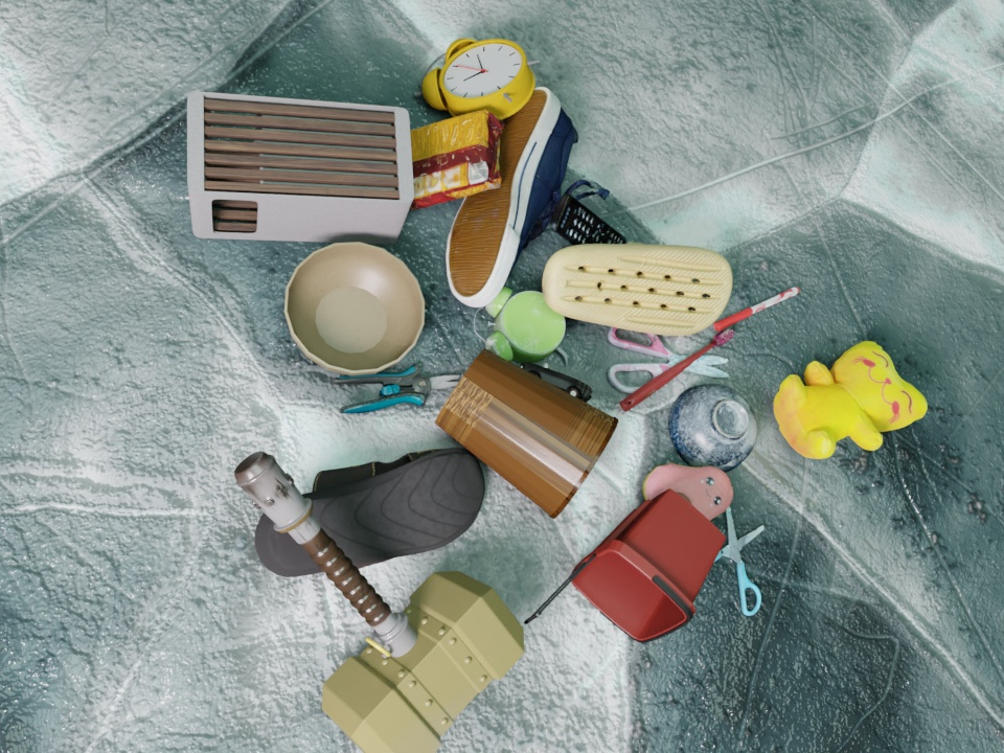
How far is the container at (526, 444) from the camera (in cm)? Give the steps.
Opposite edges: (455, 386), (590, 471)
True size parallel to the image plane ≈ 17.7 cm
Size in the image = √((590 − 455)² + (471 − 386)²) = 160 px
Focal length ≈ 960 px
Distance = focal length × true size / size in the image = 960 × 17.7 / 160 = 106.2 cm
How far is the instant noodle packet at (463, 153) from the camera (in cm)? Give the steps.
Opposite edges: (493, 115), (413, 208)
True size parallel to the image plane ≈ 14.5 cm
Size in the image = √((493 − 413)² + (208 − 115)²) = 123 px
Distance = focal length × true size / size in the image = 960 × 14.5 / 123 = 113.2 cm
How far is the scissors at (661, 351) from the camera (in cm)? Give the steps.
Opposite edges: (607, 374), (728, 374)
True size parallel to the image plane ≈ 15.2 cm
Size in the image = 728 − 607 = 121 px
Distance = focal length × true size / size in the image = 960 × 15.2 / 121 = 120.6 cm
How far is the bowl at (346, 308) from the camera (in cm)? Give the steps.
Opposite edges: (284, 308), (425, 308)
True size parallel to the image plane ≈ 15.8 cm
Size in the image = 425 − 284 = 141 px
Distance = focal length × true size / size in the image = 960 × 15.8 / 141 = 107.6 cm
